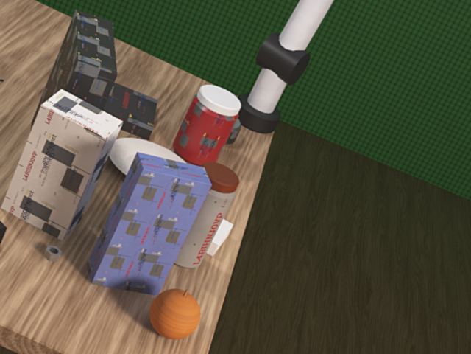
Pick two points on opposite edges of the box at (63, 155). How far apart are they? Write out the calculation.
Real span ≈ 17.5 cm
Edge pixels: (33, 225), (87, 102)
Apparent span = √((87 - 33)² + (225 - 102)²) = 134 px
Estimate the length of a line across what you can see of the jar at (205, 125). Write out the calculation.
Real span ≈ 7.6 cm
Edge pixels: (185, 116), (228, 136)
Apparent span = √((228 - 185)² + (136 - 116)²) = 47 px
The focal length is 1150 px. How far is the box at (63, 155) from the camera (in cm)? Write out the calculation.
Distance = focal length · real span / apparent span = 1150 · 17.5 / 134 = 150.2 cm
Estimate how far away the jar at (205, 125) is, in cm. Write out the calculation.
Distance = focal length · real span / apparent span = 1150 · 7.6 / 47 = 186.0 cm
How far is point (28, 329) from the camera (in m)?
1.327
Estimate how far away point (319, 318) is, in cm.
337.7
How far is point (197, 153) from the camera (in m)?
1.829
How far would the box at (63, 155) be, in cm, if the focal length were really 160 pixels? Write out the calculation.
Distance = focal length · real span / apparent span = 160 · 17.5 / 134 = 20.9 cm
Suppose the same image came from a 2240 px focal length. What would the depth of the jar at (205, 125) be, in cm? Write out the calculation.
Distance = focal length · real span / apparent span = 2240 · 7.6 / 47 = 362.2 cm
